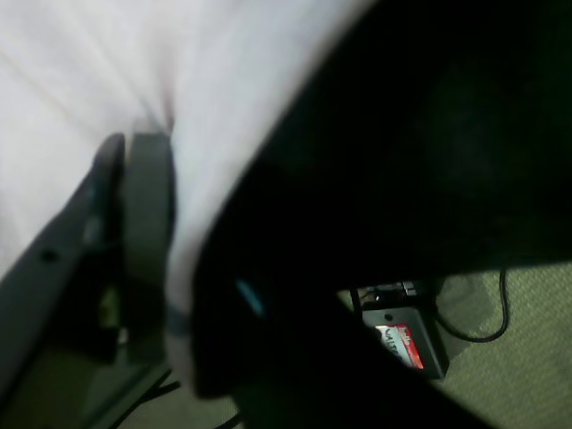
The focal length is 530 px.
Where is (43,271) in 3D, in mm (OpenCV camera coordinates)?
(-36, 8, 73)

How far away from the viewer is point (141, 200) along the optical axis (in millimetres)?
91

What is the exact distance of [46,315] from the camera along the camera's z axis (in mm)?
65

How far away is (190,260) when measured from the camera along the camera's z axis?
3.60 inches

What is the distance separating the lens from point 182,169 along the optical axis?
100mm

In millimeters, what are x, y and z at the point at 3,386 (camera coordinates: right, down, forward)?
(-31, 19, 53)

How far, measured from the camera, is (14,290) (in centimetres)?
6.8

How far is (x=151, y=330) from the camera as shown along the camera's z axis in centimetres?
9.1

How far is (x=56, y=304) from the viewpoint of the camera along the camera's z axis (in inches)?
2.64

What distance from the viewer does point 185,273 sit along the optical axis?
9.1 cm

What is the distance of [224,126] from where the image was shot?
0.327 ft

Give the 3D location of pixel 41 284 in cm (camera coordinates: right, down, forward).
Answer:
(-3.5, 1.0, 7.0)
